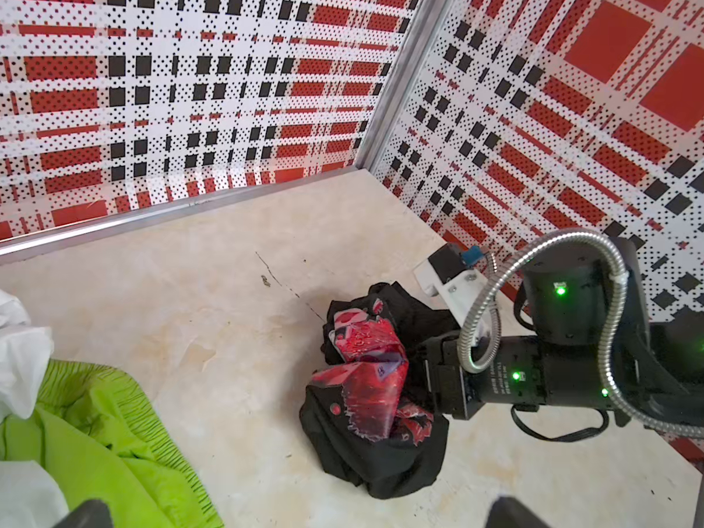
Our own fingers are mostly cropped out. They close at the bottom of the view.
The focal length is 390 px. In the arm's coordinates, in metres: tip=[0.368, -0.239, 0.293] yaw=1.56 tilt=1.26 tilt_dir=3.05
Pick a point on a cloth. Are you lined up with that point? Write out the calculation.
Cloth: at (366, 376)
Going straight down, the gripper lands: below the picture
Gap right in the picture ≈ 0.111 m
Gap up in the picture ≈ 0.170 m
Picture right, in the arm's axes = (cos(yaw), sin(yaw)) = (cos(1.56), sin(1.56)) = (0.011, 1.000)
Picture up, in the arm's axes = (-sin(yaw), cos(yaw)) = (-1.000, 0.011)
Move = gap right × picture right + gap up × picture up = 0.111 × (0.011, 1.000) + 0.170 × (-1.000, 0.011) = (-0.169, 0.113) m
New position = tip + move = (0.368, -0.239) + (-0.169, 0.113) = (0.199, -0.126) m
Length of the move = √((-0.169)² + 0.113²) = 0.203 m
Lined up (within 0.02 m)? 0.203 ≥ 0.02, so no
